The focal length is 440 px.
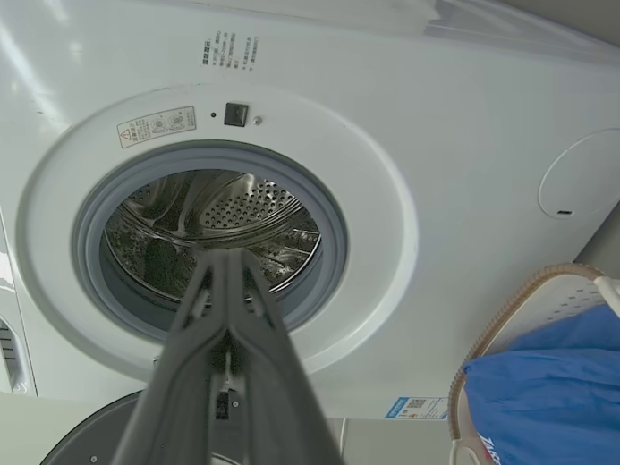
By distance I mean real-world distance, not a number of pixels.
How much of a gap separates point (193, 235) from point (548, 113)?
0.682 meters

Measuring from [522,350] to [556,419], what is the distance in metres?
0.075

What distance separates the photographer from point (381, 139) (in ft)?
1.503

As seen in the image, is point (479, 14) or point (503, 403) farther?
point (479, 14)

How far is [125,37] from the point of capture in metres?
0.350

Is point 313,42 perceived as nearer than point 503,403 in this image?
Yes

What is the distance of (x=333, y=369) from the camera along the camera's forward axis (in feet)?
2.238

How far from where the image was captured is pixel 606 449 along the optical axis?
0.463 m

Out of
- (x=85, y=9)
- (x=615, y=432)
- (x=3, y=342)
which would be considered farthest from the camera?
(x=3, y=342)

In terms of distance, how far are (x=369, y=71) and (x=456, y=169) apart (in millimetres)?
151

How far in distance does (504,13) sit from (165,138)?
0.541 m

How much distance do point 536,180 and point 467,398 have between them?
0.275 meters

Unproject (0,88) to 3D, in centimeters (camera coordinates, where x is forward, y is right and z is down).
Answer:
(35.1, -27.5, -13.0)

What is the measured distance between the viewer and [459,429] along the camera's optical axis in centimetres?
60.7

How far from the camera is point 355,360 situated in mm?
678

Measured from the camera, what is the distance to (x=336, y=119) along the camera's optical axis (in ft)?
1.471

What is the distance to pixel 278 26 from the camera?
1.223ft

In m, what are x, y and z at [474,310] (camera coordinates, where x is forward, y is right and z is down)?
(0.650, 0.218, 0.106)

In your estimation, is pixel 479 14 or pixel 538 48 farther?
pixel 479 14

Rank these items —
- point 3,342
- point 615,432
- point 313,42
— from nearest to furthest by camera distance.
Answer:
point 313,42, point 615,432, point 3,342

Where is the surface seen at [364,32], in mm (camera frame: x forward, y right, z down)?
(393, 44, -171)

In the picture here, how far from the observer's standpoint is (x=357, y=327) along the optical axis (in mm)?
654

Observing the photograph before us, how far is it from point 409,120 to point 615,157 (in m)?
0.245
